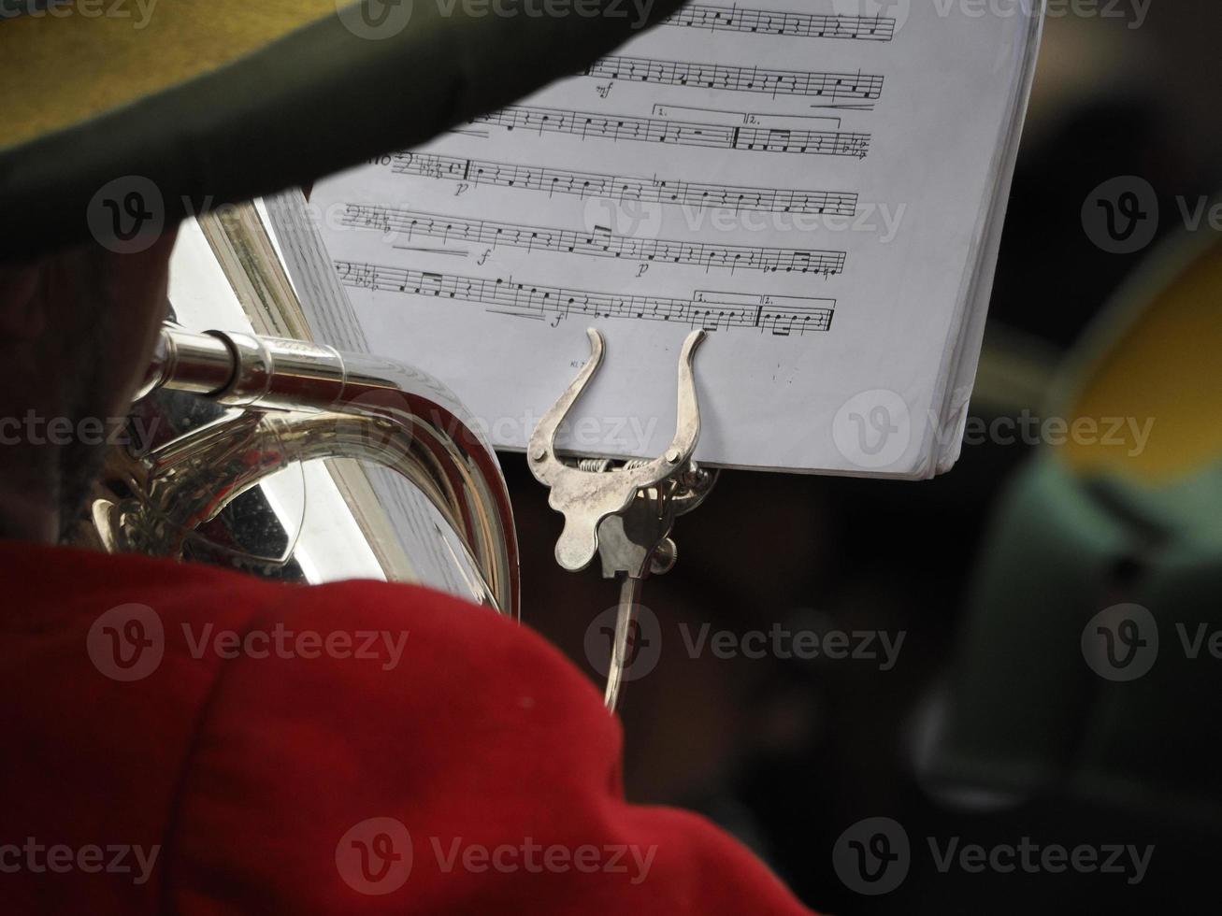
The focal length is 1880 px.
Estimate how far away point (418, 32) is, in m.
0.301
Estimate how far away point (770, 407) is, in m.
0.509
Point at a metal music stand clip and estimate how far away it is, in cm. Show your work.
Pixel: (622, 500)
Edge pixels: (600, 335), (608, 705)
Apparent span = √((608 - 600)² + (705 - 335)²) = 370 px
True span ≈ 10.3 cm
Distance from the camera = focal length × true span / apparent span = 1880 × 10.3 / 370 = 52.3 cm
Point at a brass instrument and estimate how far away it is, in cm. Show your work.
Pixel: (293, 430)
Edge pixels: (135, 415), (512, 514)
Apparent span = √((512 - 135)² + (514 - 415)²) = 390 px
True span ≈ 9.1 cm
Distance from the camera = focal length × true span / apparent span = 1880 × 9.1 / 390 = 43.9 cm
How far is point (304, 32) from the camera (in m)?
0.302
